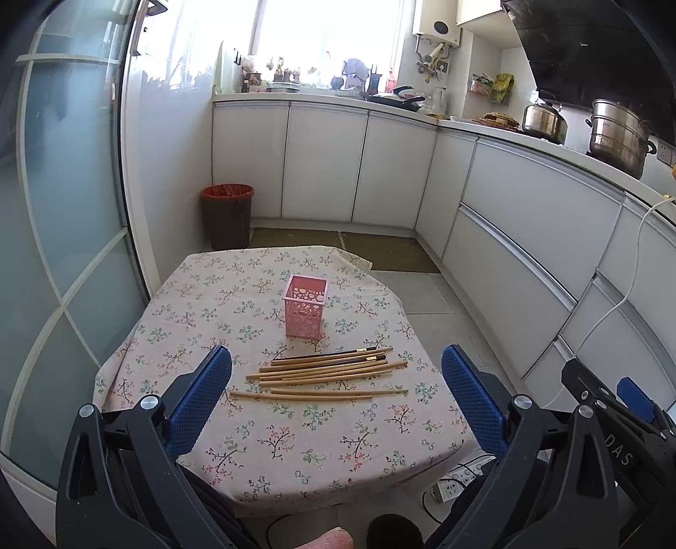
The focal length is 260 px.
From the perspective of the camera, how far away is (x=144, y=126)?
1.696 ft

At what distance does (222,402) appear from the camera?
0.361 metres

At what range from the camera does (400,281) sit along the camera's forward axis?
1219 millimetres

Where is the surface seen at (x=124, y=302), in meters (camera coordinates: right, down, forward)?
(-0.484, 0.058, 0.441)

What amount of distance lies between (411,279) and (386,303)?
0.656 metres

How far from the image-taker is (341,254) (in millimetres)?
820

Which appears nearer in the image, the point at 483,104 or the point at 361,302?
the point at 361,302

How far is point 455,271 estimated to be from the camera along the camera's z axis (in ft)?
3.705

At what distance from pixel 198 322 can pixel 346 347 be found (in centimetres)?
31.8

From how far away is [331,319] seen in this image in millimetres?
570

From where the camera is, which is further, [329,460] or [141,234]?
[141,234]

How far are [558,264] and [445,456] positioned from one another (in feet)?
2.012

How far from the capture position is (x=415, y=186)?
1412mm

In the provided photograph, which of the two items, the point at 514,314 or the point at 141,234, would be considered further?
the point at 514,314

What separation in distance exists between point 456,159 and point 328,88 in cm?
110.0

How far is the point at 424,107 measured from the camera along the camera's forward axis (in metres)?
1.366

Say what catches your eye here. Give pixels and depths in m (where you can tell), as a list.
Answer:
- floral cloth [237,304]: 0.564 m
- glass door [55,254]
- red liner [228,191]
- upright pink perforated holder [304,306]: 0.461 m

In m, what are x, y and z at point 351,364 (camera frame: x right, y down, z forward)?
(0.025, 0.163, 0.467)
